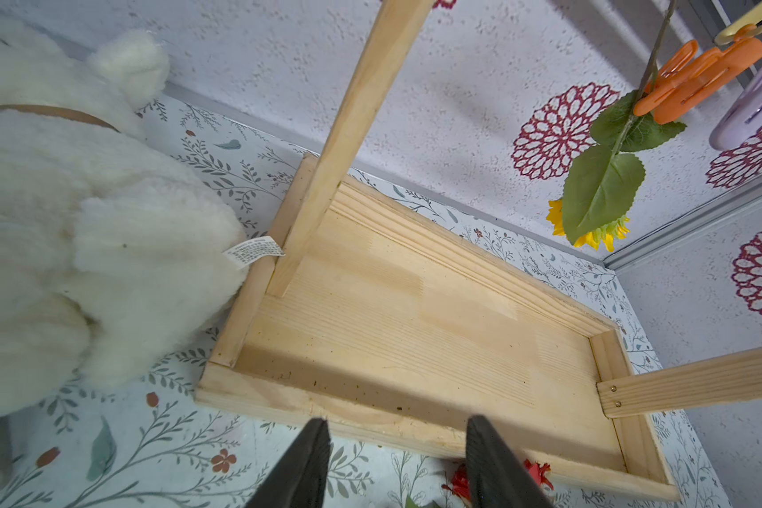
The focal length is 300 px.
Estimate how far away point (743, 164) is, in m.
0.58
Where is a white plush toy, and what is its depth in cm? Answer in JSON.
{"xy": [92, 230], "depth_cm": 13.3}
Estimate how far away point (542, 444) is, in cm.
36.2
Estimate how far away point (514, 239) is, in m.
0.58
